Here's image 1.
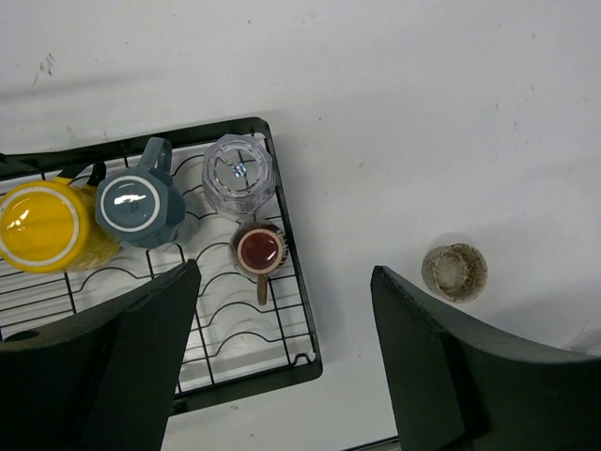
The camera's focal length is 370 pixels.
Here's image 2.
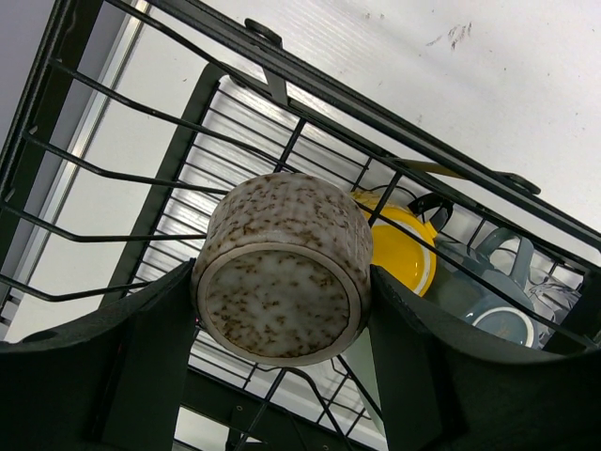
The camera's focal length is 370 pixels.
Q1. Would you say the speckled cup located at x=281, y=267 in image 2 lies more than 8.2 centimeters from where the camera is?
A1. yes

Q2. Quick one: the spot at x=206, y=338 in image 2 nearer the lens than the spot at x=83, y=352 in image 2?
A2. no

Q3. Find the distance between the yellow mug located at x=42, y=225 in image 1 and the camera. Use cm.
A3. 31.7

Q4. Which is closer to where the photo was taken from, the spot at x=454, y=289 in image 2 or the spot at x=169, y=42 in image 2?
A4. spot at x=454, y=289 in image 2

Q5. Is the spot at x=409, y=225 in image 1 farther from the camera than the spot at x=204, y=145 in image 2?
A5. yes

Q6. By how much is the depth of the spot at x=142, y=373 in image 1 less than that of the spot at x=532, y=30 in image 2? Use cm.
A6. 23.4

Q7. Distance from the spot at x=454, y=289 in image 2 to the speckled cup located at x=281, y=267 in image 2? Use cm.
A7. 18.8

